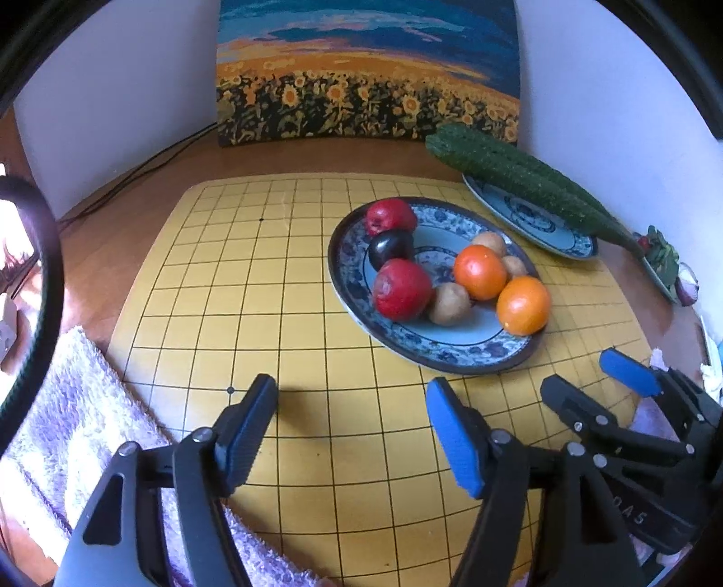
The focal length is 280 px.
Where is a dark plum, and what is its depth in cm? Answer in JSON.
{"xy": [390, 249], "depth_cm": 14.9}
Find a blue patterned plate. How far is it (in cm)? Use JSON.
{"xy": [357, 298], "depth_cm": 14.8}
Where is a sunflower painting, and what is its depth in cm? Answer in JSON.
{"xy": [368, 77], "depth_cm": 28.6}
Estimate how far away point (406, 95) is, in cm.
30.9
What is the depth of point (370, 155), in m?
0.299
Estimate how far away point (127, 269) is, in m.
0.166
